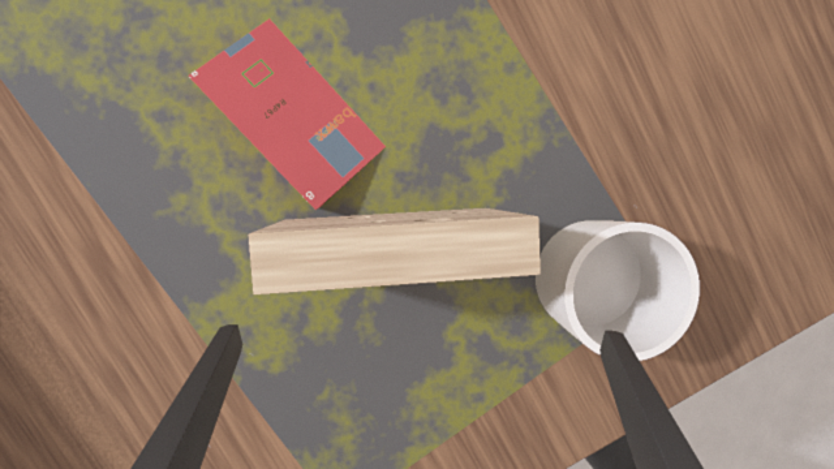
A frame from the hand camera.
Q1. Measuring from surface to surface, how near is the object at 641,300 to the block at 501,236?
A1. Approx. 3.4 cm.

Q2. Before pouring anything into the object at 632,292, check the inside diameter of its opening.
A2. Approx. 7.4 cm.

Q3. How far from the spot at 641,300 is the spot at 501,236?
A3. Approx. 16.7 cm.

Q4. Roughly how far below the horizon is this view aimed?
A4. Approx. 83°.

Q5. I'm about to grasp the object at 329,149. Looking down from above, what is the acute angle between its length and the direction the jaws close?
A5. Approx. 47°.

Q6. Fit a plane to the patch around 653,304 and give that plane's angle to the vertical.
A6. Approx. 3°.

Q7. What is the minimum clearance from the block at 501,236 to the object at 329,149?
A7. Approx. 0.6 cm.

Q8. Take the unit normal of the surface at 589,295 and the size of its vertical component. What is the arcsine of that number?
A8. Approx. 90°.

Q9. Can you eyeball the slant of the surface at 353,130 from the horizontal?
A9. Approx. 19°.

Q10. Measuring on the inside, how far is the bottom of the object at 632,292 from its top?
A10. Approx. 5.5 cm.

